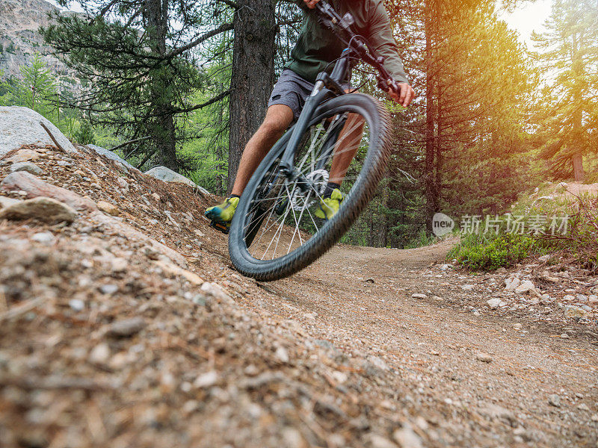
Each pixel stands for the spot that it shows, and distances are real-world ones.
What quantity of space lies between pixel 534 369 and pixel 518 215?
3358mm

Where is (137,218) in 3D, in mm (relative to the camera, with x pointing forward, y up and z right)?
(1934, 36, -1029)

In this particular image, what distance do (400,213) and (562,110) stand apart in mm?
7666

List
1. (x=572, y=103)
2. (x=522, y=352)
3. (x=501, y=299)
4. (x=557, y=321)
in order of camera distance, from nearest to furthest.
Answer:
(x=522, y=352), (x=557, y=321), (x=501, y=299), (x=572, y=103)

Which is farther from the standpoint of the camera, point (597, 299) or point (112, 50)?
point (112, 50)

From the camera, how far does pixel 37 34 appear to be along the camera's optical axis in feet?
15.5

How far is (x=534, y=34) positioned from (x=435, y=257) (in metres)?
19.8

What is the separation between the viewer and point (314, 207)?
1929 millimetres

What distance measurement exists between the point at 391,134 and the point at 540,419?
48.8 inches

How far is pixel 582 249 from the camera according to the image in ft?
10.2

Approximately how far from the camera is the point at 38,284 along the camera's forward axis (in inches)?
24.0

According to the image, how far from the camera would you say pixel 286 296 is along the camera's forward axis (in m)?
1.79

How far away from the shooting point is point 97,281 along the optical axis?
0.71 m

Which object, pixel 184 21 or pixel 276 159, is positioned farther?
pixel 184 21

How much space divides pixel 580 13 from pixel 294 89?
22.4m

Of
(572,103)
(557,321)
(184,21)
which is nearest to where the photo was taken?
(557,321)

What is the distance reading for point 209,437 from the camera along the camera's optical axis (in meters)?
0.44

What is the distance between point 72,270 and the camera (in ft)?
2.33

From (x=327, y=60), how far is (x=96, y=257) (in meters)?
2.11

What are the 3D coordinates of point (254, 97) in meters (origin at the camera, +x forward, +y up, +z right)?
(4.56, 1.90, -0.67)

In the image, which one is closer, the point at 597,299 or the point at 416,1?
the point at 597,299

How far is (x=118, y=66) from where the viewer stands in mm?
4672

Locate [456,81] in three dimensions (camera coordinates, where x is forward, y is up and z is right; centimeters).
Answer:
(889, 419, 460)
